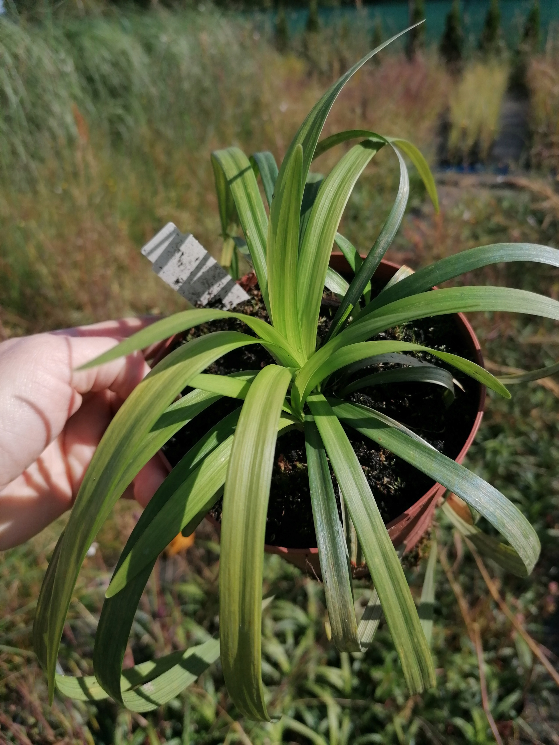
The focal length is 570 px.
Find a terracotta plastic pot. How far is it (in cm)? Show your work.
Pixel: (429, 500)
Opposite edges: (355, 574), (398, 266)
Span in pixels = √((398 − 355)² + (574 − 266)²) = 311 px
Real span ≈ 14.1 cm
Distance from the camera = focal length × real span ÷ span in pixels = 570 × 14.1 ÷ 311 = 25.8 cm
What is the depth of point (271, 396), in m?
0.200
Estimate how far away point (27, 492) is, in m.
0.321
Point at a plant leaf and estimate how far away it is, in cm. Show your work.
Pixel: (117, 477)
Opposite edges: (36, 650), (218, 331)
Span in pixels = √((218 − 36)² + (650 − 331)²) = 367 px
Real span ≈ 12.0 cm
Distance from the camera = focal length × real span ÷ span in pixels = 570 × 12.0 ÷ 367 = 18.6 cm
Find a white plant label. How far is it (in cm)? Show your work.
Pixel: (192, 269)
Opposite edges: (151, 238), (238, 304)
Span in pixels = √((238 − 151)² + (304 − 238)²) = 109 px
Real span ≈ 5.3 cm
Distance from the camera = focal length × real span ÷ span in pixels = 570 × 5.3 ÷ 109 = 27.7 cm
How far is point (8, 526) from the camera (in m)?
0.314
